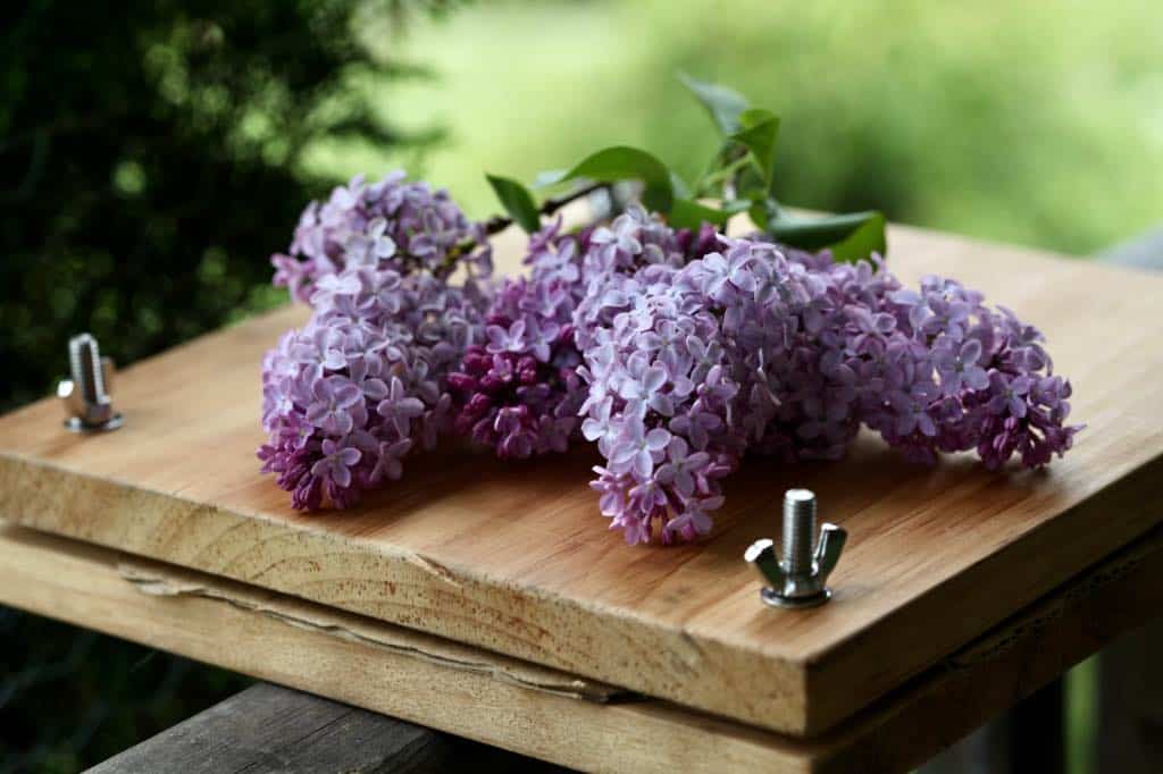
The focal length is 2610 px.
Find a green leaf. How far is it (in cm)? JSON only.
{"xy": [629, 171], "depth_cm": 77.8}
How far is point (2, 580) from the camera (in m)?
0.781
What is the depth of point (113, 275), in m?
1.032
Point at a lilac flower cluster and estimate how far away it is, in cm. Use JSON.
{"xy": [626, 354], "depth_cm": 68.8}
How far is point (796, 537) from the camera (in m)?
0.649
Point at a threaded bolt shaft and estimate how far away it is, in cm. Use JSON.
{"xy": [797, 530], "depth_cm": 65.1}
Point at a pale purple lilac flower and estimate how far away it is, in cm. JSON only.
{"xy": [370, 338], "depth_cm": 73.0}
